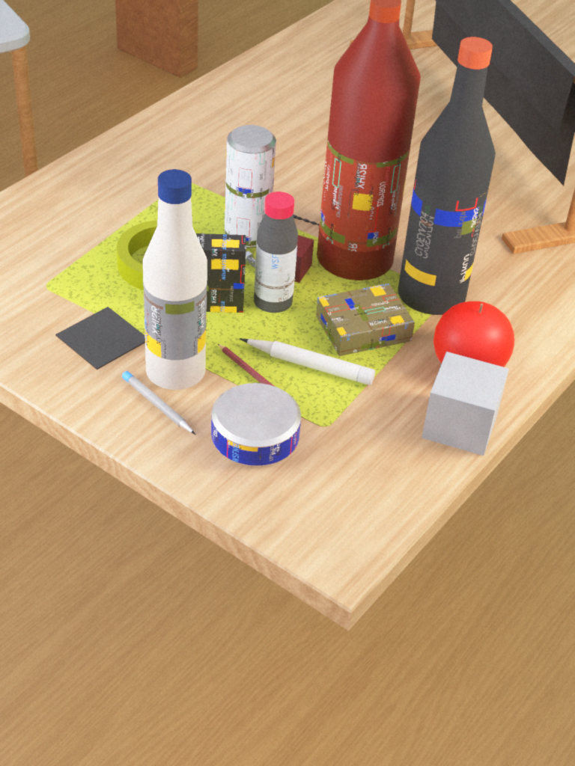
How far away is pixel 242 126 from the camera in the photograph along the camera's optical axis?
1.339m

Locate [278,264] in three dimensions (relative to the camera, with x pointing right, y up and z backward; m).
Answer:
(-0.009, 0.123, -1.277)

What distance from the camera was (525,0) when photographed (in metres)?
1.898

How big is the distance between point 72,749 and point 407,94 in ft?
3.460

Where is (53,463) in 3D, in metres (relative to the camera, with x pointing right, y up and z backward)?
(-0.407, -0.140, -2.143)

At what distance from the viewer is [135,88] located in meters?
3.063

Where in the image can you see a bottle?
(175, 289)

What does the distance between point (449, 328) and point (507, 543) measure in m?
0.929

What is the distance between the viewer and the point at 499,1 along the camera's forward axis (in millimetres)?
1482

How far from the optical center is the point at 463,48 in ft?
3.777

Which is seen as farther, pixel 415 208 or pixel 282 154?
pixel 282 154

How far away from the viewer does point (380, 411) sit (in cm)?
122.4

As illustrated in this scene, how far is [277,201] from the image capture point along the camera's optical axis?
1245 millimetres

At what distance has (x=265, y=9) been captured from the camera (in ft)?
11.180

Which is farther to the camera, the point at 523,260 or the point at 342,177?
the point at 523,260

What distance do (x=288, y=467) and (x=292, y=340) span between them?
179 mm

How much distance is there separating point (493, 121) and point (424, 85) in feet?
0.393

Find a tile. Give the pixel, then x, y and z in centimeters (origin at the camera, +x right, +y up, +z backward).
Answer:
(102, 337), at (-19.2, 4.7, -127.5)

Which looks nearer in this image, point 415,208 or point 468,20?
point 415,208
